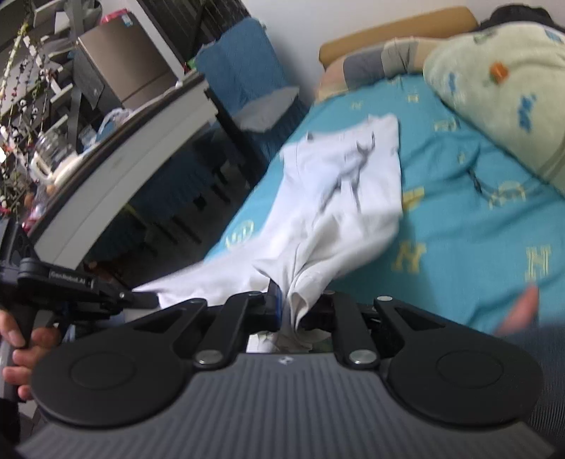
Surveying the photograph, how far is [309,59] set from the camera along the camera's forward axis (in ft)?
4.40

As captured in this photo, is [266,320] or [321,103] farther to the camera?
[321,103]

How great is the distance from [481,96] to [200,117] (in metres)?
0.98

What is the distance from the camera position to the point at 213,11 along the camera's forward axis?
4.599ft

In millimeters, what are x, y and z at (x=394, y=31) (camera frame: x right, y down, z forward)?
(502, -862, 920)

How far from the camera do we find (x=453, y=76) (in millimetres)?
430

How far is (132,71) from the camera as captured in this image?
1.57 meters

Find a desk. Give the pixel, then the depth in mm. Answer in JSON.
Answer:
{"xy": [117, 158], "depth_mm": 735}

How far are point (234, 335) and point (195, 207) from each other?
190.3 cm

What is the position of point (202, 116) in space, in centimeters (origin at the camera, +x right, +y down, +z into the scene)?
(-34.9, -42.1, 100.4)

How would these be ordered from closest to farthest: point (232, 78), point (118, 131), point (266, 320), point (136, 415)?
point (136, 415) → point (266, 320) → point (118, 131) → point (232, 78)

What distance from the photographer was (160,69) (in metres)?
1.76

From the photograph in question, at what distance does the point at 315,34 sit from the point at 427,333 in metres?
1.55

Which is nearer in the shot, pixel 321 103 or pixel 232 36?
pixel 321 103

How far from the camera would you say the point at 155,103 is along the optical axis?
2.697 ft

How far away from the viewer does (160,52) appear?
1.72 metres

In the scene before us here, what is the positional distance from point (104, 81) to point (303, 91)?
149.8 cm

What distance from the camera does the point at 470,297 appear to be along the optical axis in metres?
0.26

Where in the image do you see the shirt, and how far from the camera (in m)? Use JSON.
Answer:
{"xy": [339, 197], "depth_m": 0.458}

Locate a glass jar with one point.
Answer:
(53, 151)
